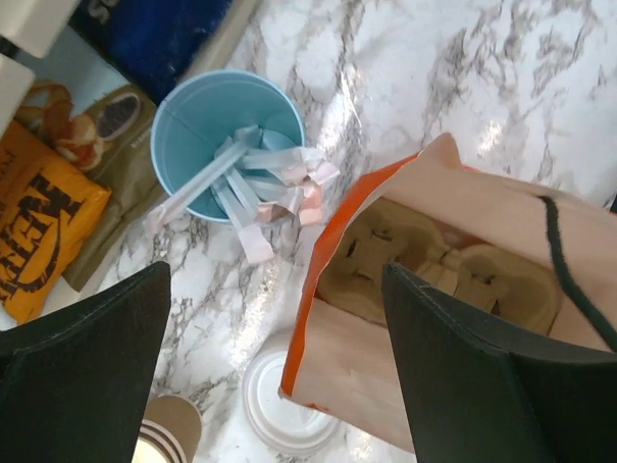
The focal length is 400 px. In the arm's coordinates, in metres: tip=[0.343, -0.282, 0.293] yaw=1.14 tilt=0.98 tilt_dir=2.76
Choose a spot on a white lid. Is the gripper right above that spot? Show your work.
White lid: at (294, 429)
Spot straight below the gripper: (308, 268)
Gap right in the picture ≈ -0.013 m
Gap up in the picture ≈ -0.148 m
Picture right, in the arm's axes = (cos(yaw), sin(yaw)) = (cos(1.14), sin(1.14)) = (0.418, 0.909)
Picture up, in the arm's axes = (-sin(yaw), cos(yaw)) = (-0.909, 0.418)
Move = gap right × picture right + gap up × picture up = -0.013 × (0.418, 0.909) + (-0.148) × (-0.909, 0.418) = (0.129, -0.074) m
New position = tip + move = (0.343, -0.282) + (0.129, -0.074) = (0.472, -0.356) m
Distance to move = √(0.129² + (-0.074)²) = 0.149 m
Lined up (within 0.02 m)? 0.149 ≥ 0.02, so no
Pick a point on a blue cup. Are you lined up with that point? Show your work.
Blue cup: at (216, 103)
Spot straight below the gripper: (308, 268)
Gap right in the picture ≈ -0.067 m
Gap up in the picture ≈ 0.131 m
Picture right, in the arm's axes = (cos(yaw), sin(yaw)) = (cos(1.14), sin(1.14)) = (0.418, 0.909)
Picture up, in the arm's axes = (-sin(yaw), cos(yaw)) = (-0.909, 0.418)
Move = gap right × picture right + gap up × picture up = -0.067 × (0.418, 0.909) + 0.131 × (-0.909, 0.418) = (-0.147, -0.006) m
New position = tip + move = (0.343, -0.282) + (-0.147, -0.006) = (0.196, -0.288) m
Distance to move = √((-0.147)² + (-0.006)²) = 0.147 m
Lined up (within 0.02 m)? 0.147 ≥ 0.02, so no
